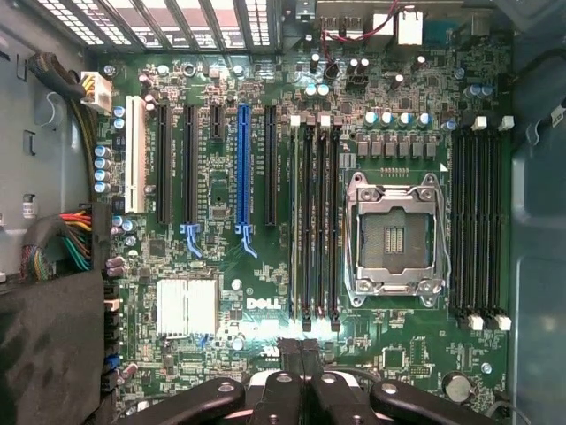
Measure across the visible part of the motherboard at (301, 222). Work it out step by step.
Physical size ≈ 30.5 cm
Edge pixels: (113, 221), (506, 224)
Size in pixels = √((506 − 113)² + (224 − 221)²) = 393 px
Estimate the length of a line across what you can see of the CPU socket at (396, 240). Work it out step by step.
Physical size ≈ 8.4 cm
Edge pixels: (396, 185), (396, 295)
Size in pixels = 295 − 185 = 110 px
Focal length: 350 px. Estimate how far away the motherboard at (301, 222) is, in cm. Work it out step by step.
Depth = focal length × physical size / size in pixels = 350 × 30.5 / 393 = 27.2 cm
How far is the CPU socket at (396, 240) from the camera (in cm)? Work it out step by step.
Depth = focal length × physical size / size in pixels = 350 × 8.4 / 110 = 26.7 cm
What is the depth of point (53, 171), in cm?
23.4
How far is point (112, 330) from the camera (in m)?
0.266
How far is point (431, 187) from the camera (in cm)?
26.6
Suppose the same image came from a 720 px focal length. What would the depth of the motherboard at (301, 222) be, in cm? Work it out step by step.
Depth = focal length × physical size / size in pixels = 720 × 30.5 / 393 = 55.9 cm
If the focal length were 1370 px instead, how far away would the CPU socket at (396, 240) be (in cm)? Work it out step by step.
Depth = focal length × physical size / size in pixels = 1370 × 8.4 / 110 = 104.6 cm
